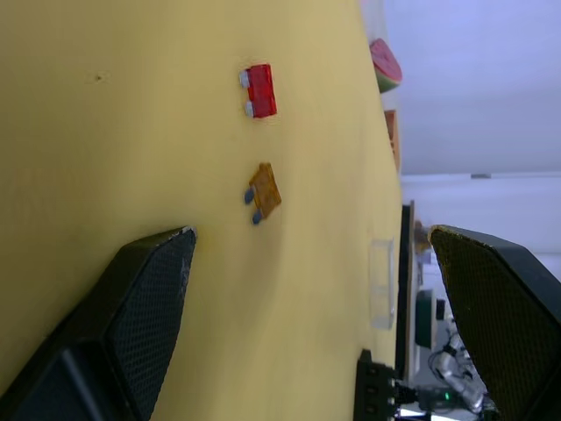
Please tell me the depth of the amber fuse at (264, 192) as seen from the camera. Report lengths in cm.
It's 13.5 cm away.

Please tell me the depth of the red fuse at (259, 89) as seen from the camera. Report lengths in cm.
It's 12.2 cm away.

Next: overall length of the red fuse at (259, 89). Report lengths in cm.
I'd say 1.8 cm.

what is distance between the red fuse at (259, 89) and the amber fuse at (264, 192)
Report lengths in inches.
About 1.5 in, straight-line.

